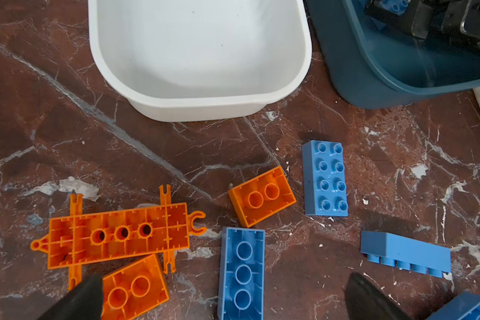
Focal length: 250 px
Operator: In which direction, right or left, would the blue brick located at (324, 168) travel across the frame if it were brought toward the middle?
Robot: left
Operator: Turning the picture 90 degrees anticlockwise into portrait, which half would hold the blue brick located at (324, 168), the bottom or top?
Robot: top
